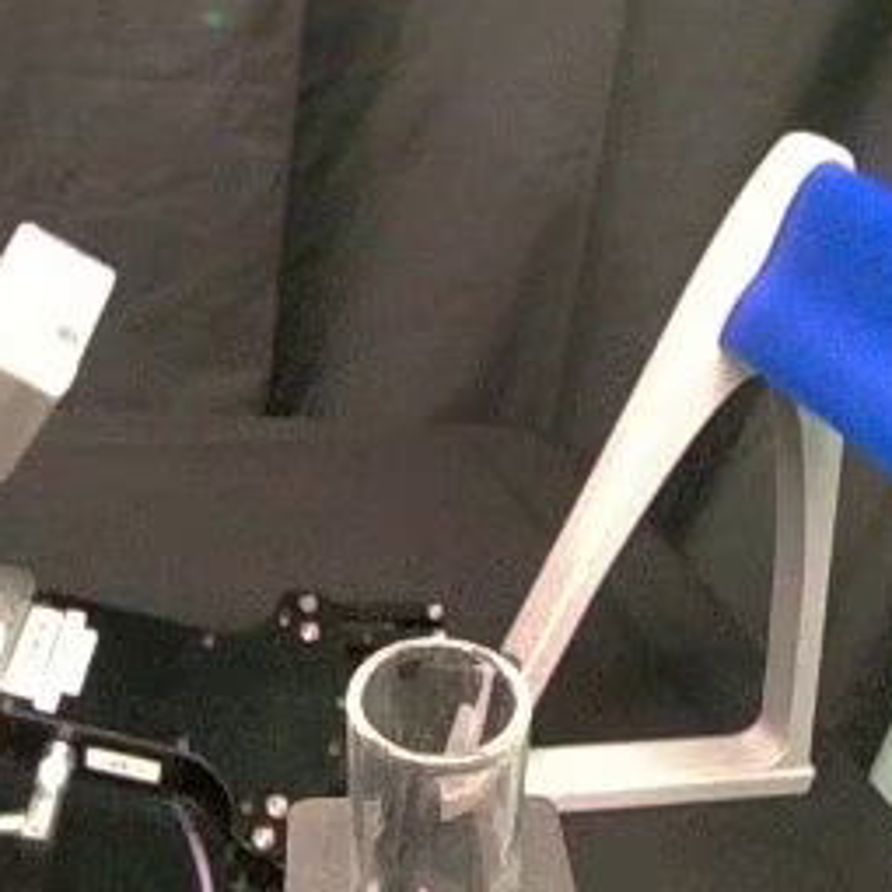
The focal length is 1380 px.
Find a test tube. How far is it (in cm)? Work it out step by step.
Location: (435, 704)
Opposite edges: (355, 879), (515, 879)
Span in pixels = 515 - 355 = 160 px
Actual span ≈ 1.9 cm
Depth = focal length * actual span / span in pixels = 1380 * 1.9 / 160 = 16.4 cm
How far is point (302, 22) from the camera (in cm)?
76.6
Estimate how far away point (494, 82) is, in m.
0.806
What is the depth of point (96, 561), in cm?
69.1
